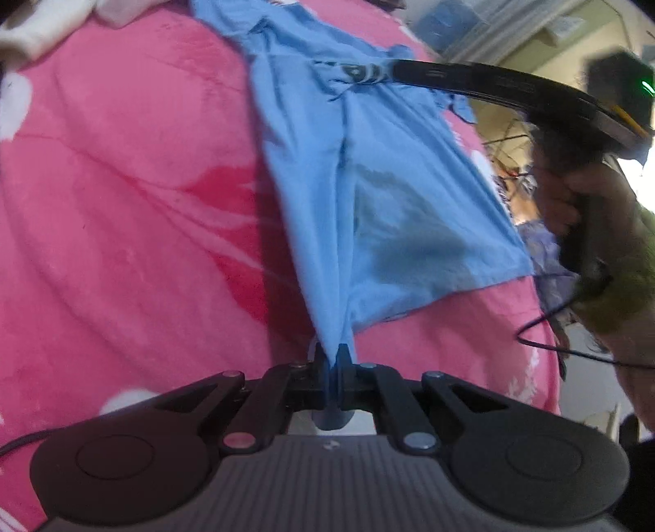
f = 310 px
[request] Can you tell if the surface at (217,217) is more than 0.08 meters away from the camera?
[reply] yes
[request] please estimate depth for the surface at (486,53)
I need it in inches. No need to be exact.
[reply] I'd estimate 47 inches.
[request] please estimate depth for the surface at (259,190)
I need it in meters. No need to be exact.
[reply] I'd estimate 0.21 meters.
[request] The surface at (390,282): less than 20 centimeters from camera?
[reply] no
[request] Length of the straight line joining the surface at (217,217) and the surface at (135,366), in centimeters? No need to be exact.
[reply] Roughly 10 centimeters.
